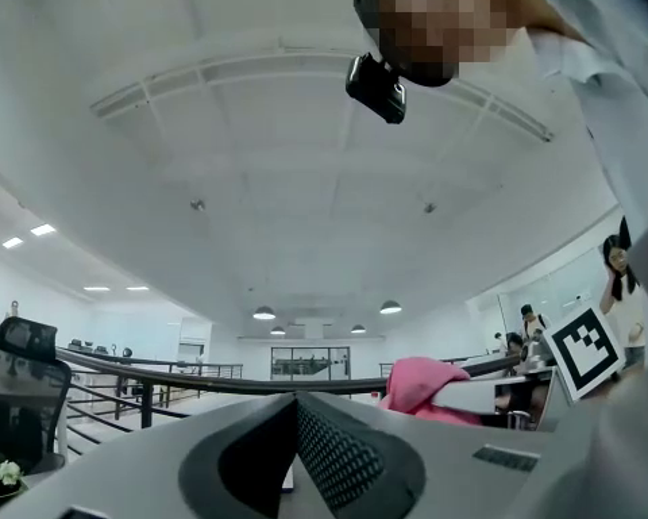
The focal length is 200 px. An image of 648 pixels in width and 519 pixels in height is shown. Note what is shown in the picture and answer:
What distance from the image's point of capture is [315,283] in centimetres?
577.2

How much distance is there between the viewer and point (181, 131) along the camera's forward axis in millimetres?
2024

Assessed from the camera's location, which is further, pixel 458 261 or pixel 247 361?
pixel 247 361

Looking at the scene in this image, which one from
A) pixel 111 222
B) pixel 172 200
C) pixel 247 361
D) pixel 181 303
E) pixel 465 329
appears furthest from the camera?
pixel 247 361

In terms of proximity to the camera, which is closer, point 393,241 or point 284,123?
point 284,123

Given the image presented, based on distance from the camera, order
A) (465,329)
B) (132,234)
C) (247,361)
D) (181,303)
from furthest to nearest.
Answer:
(247,361)
(465,329)
(181,303)
(132,234)

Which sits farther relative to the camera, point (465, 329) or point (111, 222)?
point (465, 329)

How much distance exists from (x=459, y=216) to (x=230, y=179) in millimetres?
4171

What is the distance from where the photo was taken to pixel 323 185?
10.382ft

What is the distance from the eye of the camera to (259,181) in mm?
2967

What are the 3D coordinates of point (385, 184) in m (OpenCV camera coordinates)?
(0.974, -1.191, 3.185)

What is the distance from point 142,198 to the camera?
221.2 centimetres

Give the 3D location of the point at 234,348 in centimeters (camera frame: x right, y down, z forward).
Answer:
(-299.4, 294.0, 598.4)

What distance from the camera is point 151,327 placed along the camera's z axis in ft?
14.346

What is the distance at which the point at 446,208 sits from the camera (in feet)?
11.790

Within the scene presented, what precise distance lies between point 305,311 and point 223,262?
10.825ft

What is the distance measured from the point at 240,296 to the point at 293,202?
398.3 centimetres

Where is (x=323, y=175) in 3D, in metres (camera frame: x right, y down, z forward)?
(0.006, -1.259, 2.997)

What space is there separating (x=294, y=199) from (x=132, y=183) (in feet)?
7.957

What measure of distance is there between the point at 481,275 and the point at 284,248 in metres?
4.140

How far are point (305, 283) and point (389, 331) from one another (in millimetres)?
3528

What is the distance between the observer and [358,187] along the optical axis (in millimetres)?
3230

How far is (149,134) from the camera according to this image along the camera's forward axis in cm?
188.9
